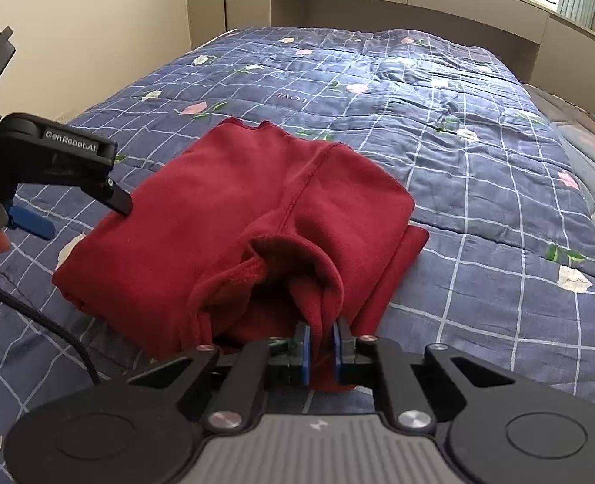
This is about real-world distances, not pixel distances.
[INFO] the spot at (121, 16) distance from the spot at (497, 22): 177.8 cm
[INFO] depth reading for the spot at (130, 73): 134.8 cm
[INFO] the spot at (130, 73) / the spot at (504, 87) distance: 163.5 cm
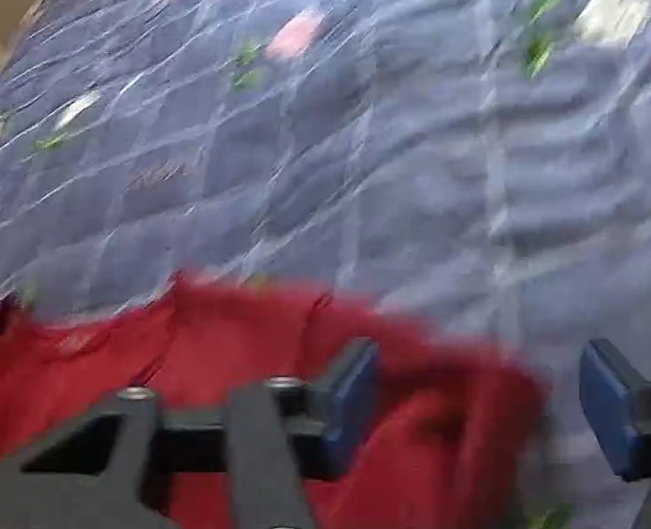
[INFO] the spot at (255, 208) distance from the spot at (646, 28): 22.5 cm
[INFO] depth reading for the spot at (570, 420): 19.4 cm
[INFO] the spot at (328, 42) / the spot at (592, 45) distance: 20.1 cm
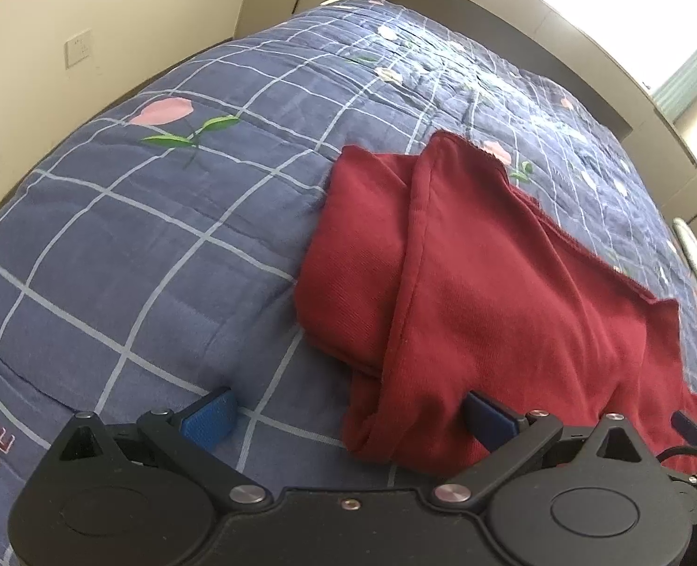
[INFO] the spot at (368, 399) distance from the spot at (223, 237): 10.7 cm
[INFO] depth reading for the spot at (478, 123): 40.4 cm
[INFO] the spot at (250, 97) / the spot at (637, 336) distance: 42.5 cm
